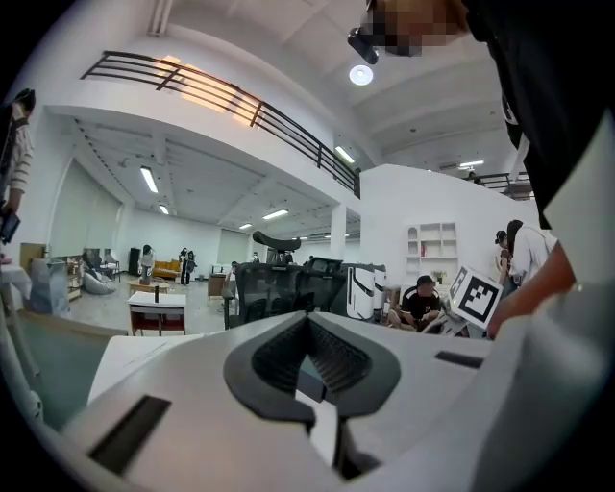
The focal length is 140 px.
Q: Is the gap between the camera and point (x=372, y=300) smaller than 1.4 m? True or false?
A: false
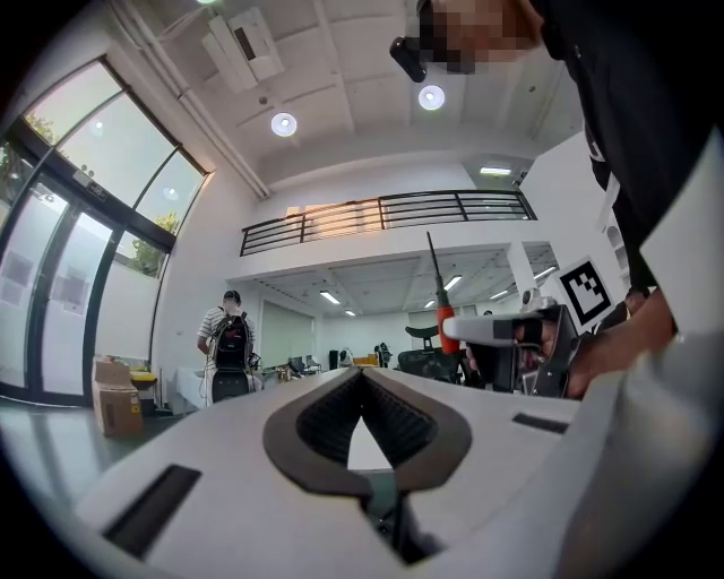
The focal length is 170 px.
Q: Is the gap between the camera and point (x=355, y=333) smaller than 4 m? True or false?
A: false
